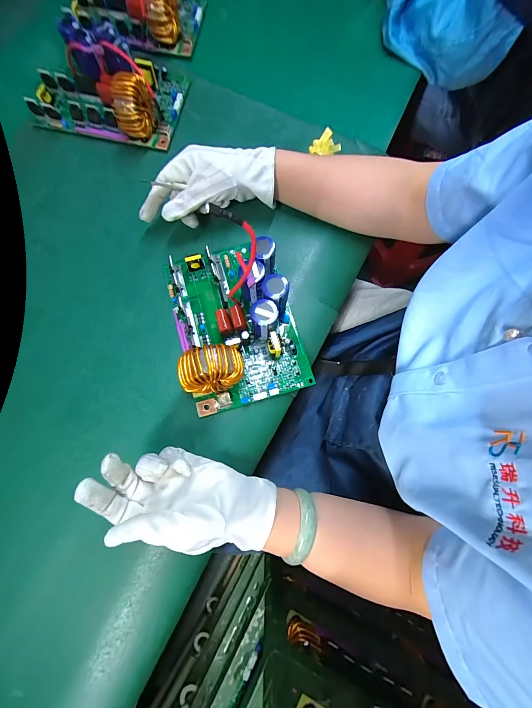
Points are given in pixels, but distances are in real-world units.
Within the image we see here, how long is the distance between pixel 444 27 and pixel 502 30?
78 mm

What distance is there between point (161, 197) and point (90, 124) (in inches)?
7.22

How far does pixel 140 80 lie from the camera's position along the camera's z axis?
1.198ft

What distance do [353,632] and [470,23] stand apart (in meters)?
0.85

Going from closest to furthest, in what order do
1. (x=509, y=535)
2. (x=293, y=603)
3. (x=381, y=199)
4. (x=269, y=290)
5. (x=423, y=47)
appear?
(x=509, y=535) → (x=269, y=290) → (x=381, y=199) → (x=293, y=603) → (x=423, y=47)

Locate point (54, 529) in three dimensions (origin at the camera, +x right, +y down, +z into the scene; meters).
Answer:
(-0.222, 0.185, 0.309)

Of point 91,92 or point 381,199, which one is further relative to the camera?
point 91,92

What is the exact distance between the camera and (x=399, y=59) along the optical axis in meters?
0.47

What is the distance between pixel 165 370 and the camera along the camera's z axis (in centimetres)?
34.5

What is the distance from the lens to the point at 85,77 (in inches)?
16.15

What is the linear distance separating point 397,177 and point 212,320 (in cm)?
27.8

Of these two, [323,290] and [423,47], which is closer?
[323,290]

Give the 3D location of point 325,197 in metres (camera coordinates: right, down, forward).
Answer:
(0.074, -0.193, 0.361)

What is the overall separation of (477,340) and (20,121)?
65.3cm

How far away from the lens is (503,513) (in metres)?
0.19

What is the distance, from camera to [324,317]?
1.215 feet

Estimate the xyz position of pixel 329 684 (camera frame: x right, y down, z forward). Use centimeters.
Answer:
(6.0, 31.5, 28.0)

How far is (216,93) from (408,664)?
85.5 cm

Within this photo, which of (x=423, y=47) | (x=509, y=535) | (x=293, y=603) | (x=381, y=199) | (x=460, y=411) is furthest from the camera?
(x=423, y=47)

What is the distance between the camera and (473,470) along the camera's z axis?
8.44 inches

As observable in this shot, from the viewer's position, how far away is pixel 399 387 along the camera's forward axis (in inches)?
12.26

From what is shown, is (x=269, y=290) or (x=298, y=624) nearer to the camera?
(x=269, y=290)

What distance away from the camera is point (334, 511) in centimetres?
30.6
